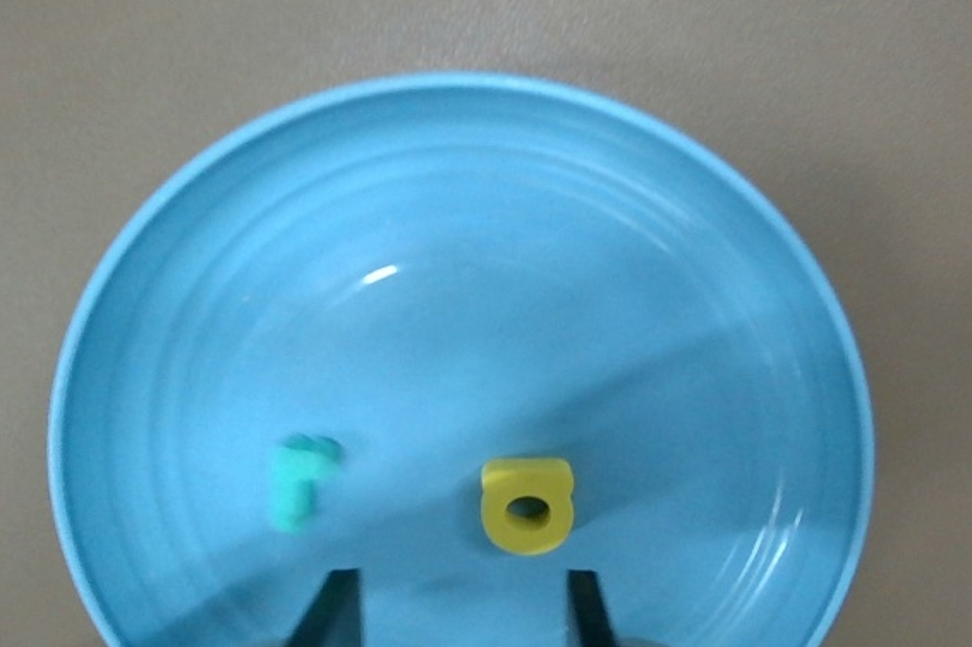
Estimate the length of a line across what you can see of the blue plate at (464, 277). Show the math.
Physical size ≈ 19.1 cm
Edge pixels: (50, 415), (871, 415)
Size in the image = 871 - 50 = 821 px
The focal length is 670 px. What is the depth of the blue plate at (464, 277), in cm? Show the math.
Distance = focal length * physical size / size in the image = 670 * 19.1 / 821 = 15.6 cm
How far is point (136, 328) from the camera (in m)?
0.160
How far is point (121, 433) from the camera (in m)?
0.168
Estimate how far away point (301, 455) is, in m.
0.179
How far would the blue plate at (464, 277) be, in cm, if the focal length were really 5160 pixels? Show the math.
Distance = focal length * physical size / size in the image = 5160 * 19.1 / 821 = 120.0 cm
